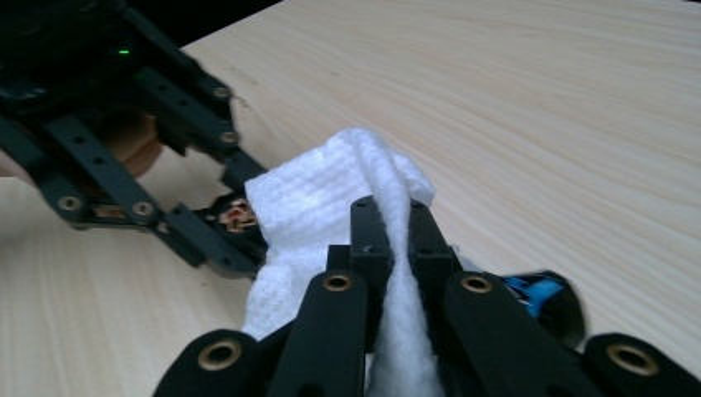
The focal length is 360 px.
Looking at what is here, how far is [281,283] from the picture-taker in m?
0.109

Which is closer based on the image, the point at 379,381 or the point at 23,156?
the point at 379,381

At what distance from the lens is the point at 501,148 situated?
22.9 centimetres

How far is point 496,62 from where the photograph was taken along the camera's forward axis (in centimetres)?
29.6

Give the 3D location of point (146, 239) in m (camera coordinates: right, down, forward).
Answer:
(-0.131, 0.026, 0.231)

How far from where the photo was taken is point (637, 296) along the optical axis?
6.09 inches

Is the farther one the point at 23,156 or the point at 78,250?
the point at 78,250

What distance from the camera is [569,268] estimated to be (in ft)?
0.553

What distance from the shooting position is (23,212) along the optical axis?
0.273m

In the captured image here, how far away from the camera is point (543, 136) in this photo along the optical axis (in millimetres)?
230

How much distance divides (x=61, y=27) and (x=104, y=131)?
0.051 metres

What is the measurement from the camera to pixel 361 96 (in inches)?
11.71

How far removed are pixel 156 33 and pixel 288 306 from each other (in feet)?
0.437

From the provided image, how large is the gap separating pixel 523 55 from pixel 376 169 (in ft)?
0.816

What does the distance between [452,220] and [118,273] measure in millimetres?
200

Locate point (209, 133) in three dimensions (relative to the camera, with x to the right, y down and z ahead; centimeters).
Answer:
(-6.1, -2.8, 15.5)

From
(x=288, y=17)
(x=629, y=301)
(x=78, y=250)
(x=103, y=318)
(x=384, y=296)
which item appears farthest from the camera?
(x=288, y=17)
